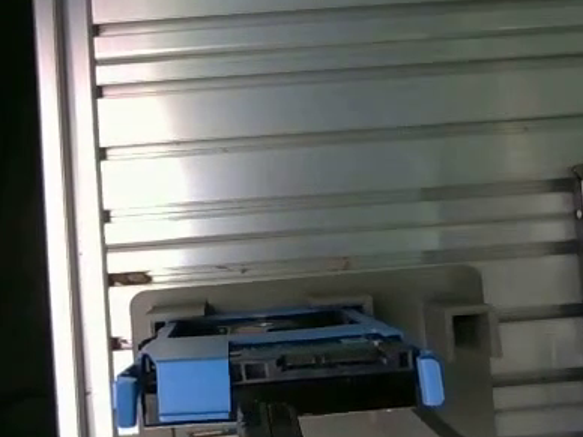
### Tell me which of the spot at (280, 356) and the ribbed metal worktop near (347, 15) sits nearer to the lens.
The spot at (280, 356)

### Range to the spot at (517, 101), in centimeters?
Approximately 39.5 cm

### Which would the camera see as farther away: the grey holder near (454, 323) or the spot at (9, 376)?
The spot at (9, 376)

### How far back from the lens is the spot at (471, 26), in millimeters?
Approximately 393 mm

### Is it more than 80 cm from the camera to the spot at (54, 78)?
No

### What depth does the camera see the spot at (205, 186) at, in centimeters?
Approximately 37.2 cm

